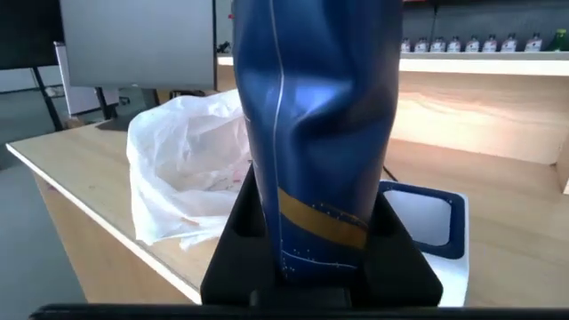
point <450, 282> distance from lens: 21.7 cm
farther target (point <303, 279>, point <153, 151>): point <153, 151>
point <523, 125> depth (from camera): 48.7 cm
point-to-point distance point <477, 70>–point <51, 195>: 104.5 cm
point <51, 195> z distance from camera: 81.7 cm
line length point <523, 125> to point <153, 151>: 59.6 cm
